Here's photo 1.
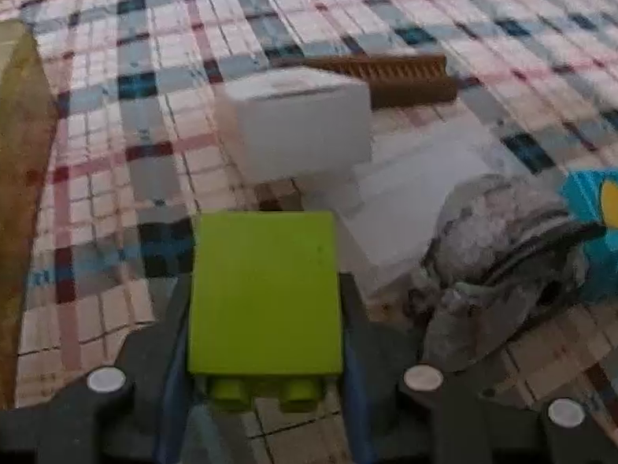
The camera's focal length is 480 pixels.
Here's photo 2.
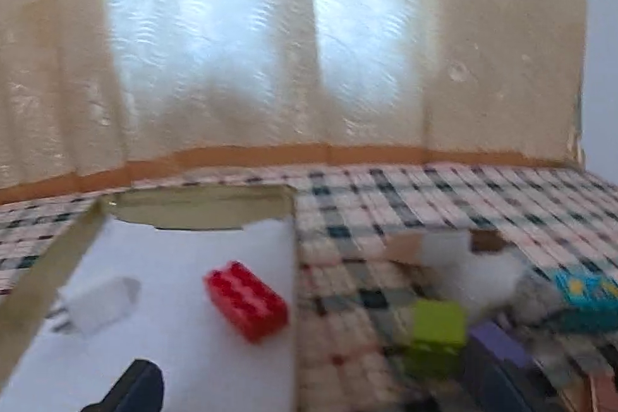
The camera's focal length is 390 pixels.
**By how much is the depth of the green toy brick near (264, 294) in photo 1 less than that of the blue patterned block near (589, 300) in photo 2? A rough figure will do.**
0.14 m.

